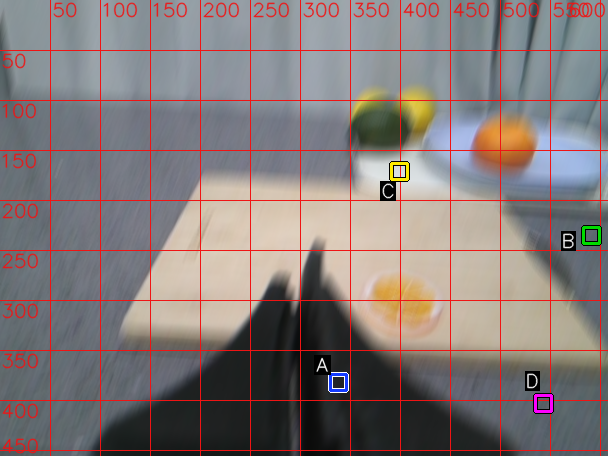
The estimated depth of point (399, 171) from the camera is 0.604 m.
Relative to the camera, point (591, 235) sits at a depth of 0.490 m.
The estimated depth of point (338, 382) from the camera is 0.073 m.
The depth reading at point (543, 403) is 0.298 m.
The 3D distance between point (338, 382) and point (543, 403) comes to 0.286 m.
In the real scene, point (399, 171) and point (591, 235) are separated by 0.223 m, point to point.
